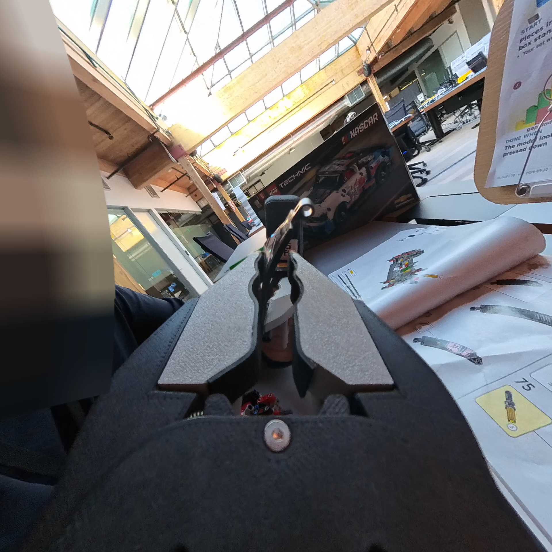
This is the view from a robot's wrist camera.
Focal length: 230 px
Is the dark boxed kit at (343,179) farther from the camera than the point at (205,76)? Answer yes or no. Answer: No
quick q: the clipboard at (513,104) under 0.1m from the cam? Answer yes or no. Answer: No
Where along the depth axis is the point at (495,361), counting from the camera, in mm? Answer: 190mm
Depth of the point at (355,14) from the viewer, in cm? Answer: 457.1cm
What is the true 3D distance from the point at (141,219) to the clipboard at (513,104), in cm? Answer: 509.3cm
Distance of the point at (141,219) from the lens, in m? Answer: 4.406m
